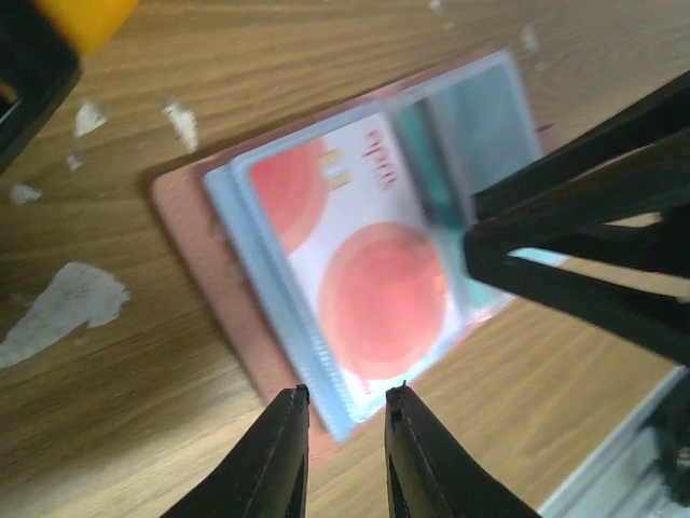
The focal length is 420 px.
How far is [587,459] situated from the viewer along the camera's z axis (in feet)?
0.748

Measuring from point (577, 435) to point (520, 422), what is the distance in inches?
1.94

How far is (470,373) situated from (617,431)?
130 mm

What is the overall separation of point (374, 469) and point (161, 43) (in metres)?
0.159

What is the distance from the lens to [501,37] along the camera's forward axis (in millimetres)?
190

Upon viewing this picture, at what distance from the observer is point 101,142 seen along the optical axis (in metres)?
0.113

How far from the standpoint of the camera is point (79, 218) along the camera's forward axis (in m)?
0.111

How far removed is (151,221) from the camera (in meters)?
0.119

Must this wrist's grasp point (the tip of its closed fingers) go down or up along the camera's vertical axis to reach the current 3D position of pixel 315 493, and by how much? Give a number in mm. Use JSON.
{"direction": "down", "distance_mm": 46}

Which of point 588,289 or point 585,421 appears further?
point 585,421

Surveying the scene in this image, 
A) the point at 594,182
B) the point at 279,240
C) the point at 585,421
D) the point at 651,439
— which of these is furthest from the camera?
the point at 651,439

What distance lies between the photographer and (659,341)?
0.350 feet

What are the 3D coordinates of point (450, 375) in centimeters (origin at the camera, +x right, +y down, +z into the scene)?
(4.5, 4.7, 17.7)

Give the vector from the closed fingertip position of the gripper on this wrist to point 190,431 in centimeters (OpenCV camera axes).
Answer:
(-4.6, 1.6, 3.0)

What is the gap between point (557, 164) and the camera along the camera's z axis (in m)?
0.139

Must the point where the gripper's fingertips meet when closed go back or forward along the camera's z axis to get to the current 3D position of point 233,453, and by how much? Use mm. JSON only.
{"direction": "back", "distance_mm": 32}

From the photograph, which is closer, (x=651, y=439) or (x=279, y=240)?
(x=279, y=240)

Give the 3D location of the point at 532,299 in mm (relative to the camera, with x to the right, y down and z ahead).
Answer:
(55, 10, 123)

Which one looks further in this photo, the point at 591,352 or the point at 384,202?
the point at 591,352

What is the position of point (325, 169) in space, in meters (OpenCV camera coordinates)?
(-0.006, -0.029, 0.132)

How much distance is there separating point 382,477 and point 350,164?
0.117 m

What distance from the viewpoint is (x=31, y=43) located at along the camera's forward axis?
75 millimetres

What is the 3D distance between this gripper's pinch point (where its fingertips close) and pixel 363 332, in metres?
0.047

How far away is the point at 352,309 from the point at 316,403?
0.104 feet

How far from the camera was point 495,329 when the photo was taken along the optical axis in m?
0.190

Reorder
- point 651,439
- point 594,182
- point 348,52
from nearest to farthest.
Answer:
point 594,182
point 348,52
point 651,439

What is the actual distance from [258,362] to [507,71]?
149mm
